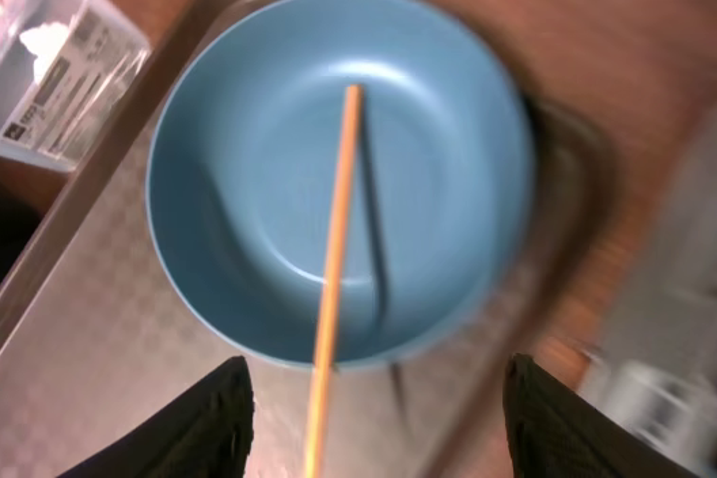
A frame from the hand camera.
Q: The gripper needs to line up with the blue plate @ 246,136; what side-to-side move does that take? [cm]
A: Left: 7.8 cm.
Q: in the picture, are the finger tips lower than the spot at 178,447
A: No.
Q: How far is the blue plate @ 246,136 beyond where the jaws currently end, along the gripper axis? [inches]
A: 8.1 in.
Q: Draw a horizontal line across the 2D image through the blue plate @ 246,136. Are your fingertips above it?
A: No.
